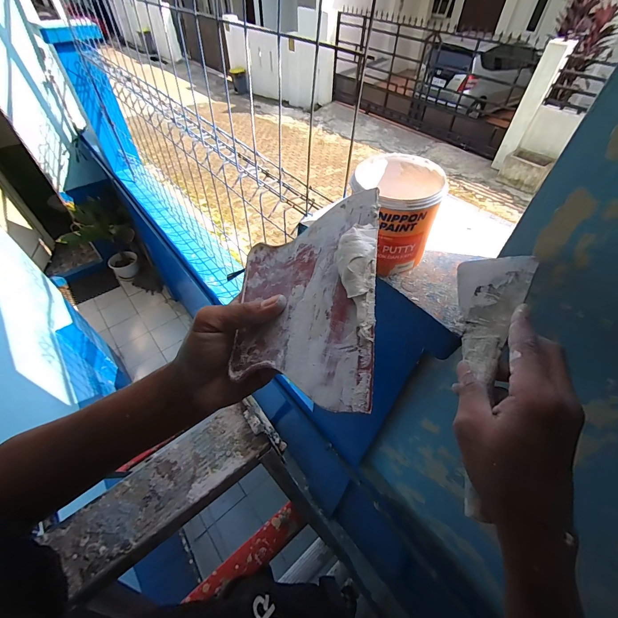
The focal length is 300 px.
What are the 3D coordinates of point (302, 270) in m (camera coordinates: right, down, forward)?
(-0.005, -0.032, 0.251)

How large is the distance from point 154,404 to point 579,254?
39.4 cm

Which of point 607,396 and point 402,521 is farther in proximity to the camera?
point 402,521

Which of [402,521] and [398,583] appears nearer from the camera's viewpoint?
[402,521]

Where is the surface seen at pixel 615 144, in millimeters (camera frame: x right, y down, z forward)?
(219, -117, 217)

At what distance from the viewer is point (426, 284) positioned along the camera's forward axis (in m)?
0.394

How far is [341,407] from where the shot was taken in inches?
7.15

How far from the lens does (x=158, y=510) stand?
0.363 meters

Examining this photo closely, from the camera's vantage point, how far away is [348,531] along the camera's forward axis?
1.903 m

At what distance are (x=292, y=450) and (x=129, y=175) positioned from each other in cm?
229.3

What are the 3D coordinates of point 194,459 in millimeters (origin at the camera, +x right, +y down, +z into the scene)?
(-149, 197, 397)

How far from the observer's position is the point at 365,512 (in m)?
1.874

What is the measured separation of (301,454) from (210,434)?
1930 mm

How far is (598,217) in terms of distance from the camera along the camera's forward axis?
24.5cm

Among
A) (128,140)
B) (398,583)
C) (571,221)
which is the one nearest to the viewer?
(571,221)

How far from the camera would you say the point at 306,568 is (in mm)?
767

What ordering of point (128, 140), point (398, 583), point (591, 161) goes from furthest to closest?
1. point (128, 140)
2. point (398, 583)
3. point (591, 161)

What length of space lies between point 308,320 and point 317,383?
0.049 m

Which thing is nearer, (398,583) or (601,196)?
(601,196)

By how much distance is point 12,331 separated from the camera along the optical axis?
1.479 meters

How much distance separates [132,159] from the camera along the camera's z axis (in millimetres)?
2028

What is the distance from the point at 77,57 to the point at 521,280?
2575 mm

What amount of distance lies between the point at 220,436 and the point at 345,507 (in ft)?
6.366
